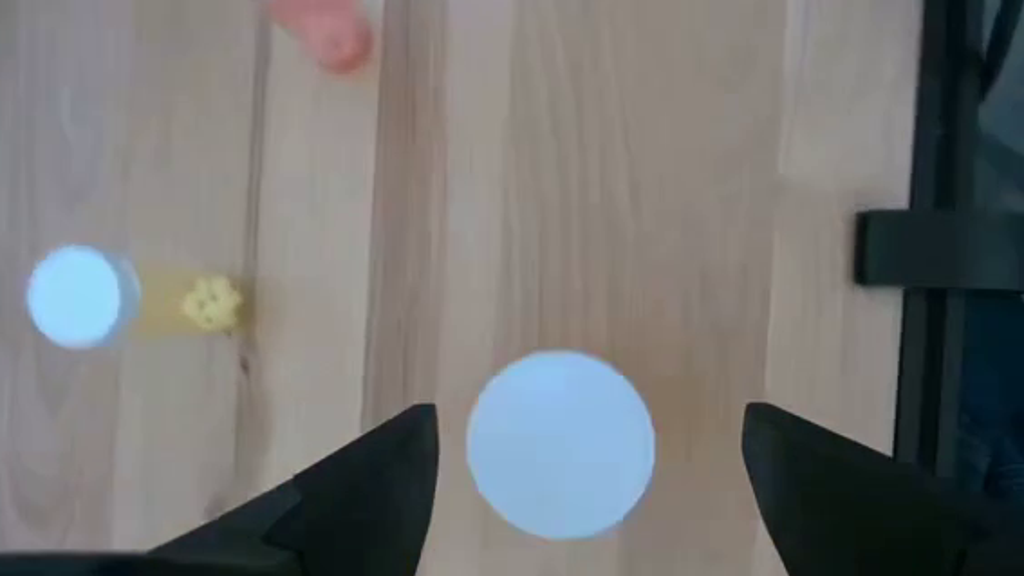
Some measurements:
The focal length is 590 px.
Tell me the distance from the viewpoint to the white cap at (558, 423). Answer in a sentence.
The z-distance from the camera to the white cap at (558, 423) is 5.5 inches.
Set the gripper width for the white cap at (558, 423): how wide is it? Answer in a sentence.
Width-wise, the white cap at (558, 423) comes in at 1.7 inches.
